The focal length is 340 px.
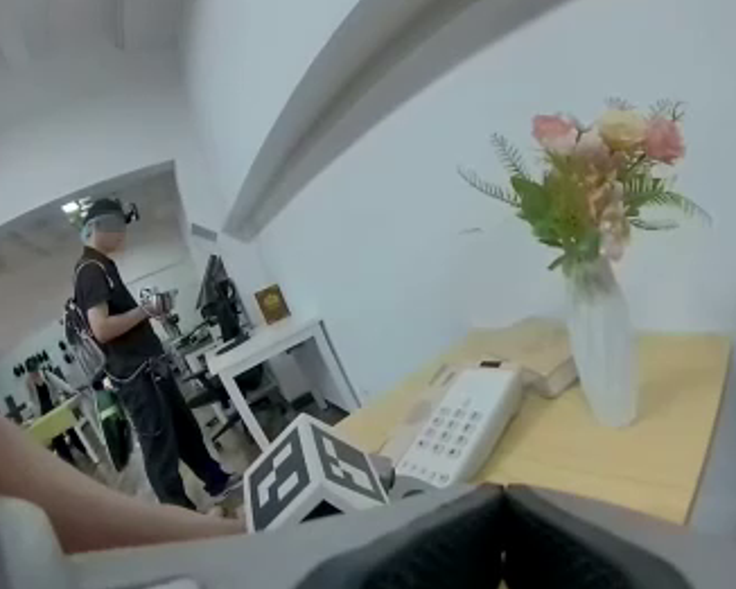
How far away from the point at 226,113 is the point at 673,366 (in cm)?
188.9

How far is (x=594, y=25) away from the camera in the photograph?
0.372 m

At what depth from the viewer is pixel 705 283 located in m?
0.344

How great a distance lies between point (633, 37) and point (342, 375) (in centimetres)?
192.8

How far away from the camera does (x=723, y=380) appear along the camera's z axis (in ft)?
0.866

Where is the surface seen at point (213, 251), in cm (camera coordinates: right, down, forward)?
(-131.2, -35.9, 301.5)

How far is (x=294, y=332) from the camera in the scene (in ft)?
6.036

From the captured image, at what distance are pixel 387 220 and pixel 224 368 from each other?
3.699 ft

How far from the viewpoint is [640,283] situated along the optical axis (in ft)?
1.457

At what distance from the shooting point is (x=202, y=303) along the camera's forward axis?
2.785 m

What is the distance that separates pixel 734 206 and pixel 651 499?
1.373 feet

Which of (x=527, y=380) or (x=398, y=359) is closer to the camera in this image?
(x=527, y=380)

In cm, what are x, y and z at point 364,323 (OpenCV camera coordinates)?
(-1.6, 12.0, 144.5)

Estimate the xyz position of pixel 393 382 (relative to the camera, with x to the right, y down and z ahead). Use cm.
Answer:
(9.8, 37.1, 144.2)

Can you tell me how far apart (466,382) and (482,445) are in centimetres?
11.5

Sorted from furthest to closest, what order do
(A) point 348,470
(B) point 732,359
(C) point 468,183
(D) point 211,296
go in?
(D) point 211,296 > (C) point 468,183 > (B) point 732,359 > (A) point 348,470

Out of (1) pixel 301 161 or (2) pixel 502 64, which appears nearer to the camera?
(2) pixel 502 64

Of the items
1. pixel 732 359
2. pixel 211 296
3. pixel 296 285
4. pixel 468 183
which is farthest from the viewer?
pixel 211 296

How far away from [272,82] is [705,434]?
130.7 centimetres

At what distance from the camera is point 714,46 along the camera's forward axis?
23.8 centimetres

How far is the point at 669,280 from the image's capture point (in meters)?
0.397

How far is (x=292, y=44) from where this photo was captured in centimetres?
84.6

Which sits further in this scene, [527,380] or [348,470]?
[527,380]
